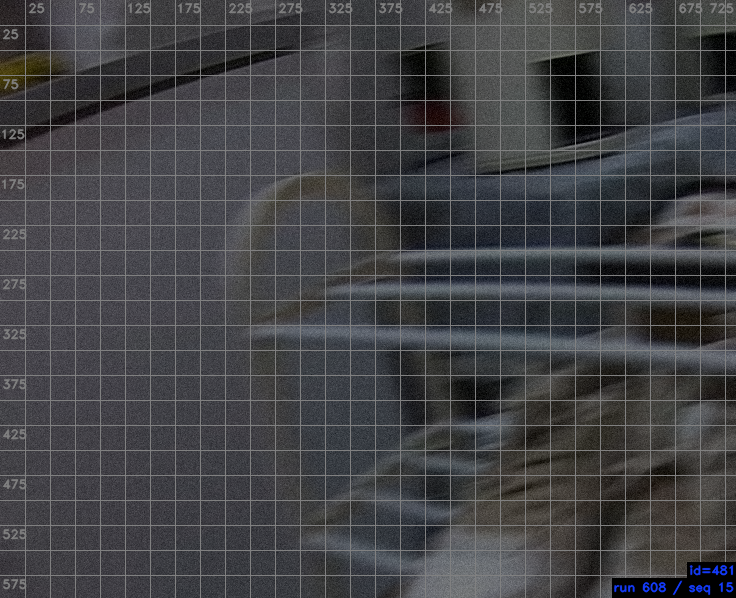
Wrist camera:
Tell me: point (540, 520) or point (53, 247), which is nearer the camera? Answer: Point (540, 520).
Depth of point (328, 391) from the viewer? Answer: About 845 millimeters.
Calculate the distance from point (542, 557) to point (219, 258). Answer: About 467 millimeters.
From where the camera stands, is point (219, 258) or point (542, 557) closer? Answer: Point (542, 557).
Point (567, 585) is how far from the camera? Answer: About 392 millimeters.
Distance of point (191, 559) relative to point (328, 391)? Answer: About 231 millimeters.
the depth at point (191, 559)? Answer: About 752 millimeters.
